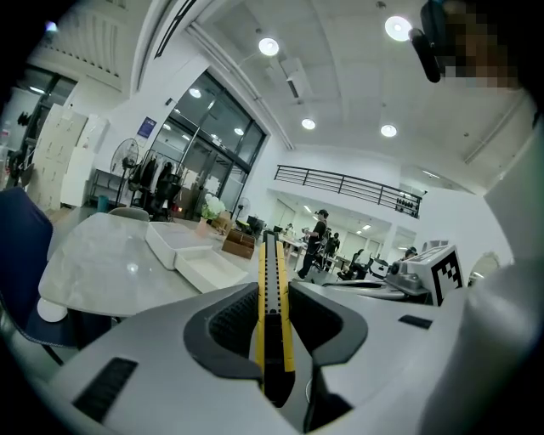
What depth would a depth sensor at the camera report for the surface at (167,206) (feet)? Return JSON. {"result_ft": 7.0}
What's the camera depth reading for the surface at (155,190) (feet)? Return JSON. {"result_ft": 7.7}
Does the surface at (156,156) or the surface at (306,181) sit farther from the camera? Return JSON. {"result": "surface at (306,181)"}
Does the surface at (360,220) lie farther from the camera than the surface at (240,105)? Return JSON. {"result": true}
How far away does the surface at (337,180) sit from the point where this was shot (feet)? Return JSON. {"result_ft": 15.4}
